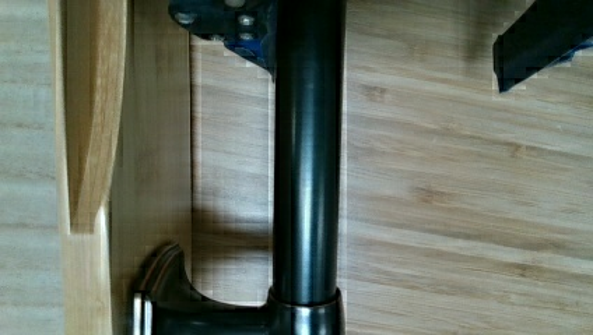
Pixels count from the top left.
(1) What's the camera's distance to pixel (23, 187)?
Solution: 0.203 m
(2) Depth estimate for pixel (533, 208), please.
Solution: 0.219 m
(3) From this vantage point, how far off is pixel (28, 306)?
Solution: 0.210 m
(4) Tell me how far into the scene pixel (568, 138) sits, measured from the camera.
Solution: 0.216 m
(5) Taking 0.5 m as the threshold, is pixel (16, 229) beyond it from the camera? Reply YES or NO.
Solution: NO
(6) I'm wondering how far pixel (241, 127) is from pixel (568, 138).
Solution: 0.162 m
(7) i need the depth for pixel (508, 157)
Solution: 0.216 m
